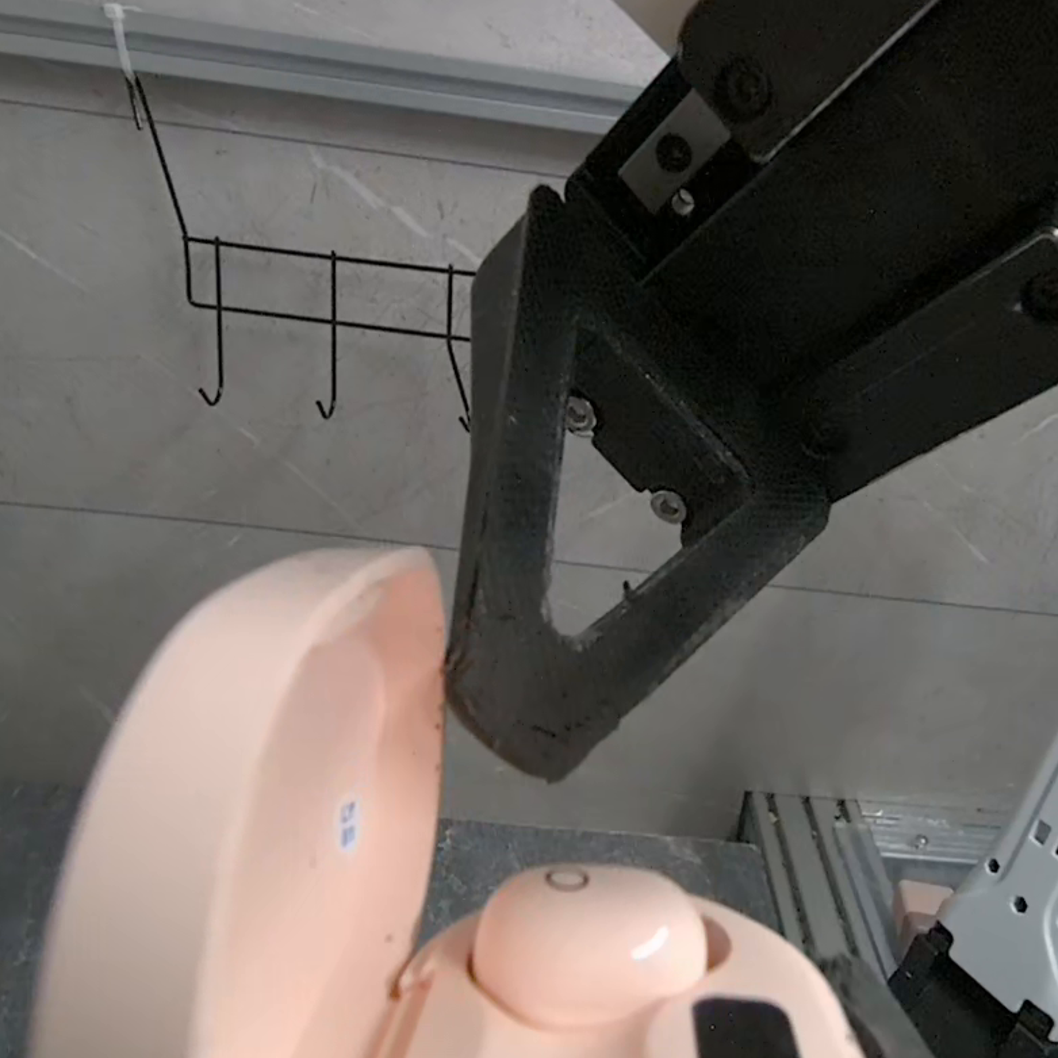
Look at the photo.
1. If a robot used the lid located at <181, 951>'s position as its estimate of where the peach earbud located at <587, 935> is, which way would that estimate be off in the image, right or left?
Left.
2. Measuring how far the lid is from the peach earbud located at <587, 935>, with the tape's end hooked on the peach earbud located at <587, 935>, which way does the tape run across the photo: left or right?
Left.
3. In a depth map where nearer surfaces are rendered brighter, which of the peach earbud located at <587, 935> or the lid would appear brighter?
The lid.
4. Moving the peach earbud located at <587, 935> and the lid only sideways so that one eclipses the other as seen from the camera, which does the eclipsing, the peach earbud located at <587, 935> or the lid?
The lid.
